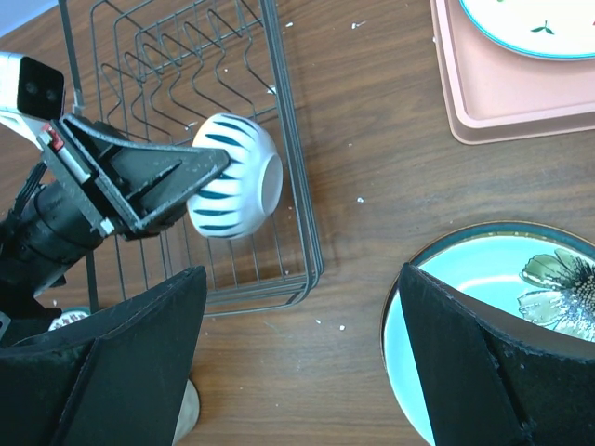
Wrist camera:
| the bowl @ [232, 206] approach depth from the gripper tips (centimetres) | 11.4 |
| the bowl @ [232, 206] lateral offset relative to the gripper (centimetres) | left by 5.5 |
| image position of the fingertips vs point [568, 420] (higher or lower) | higher |
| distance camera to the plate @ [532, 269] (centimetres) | 29.6 |
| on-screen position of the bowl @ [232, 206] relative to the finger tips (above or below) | above |
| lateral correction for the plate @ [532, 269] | right |
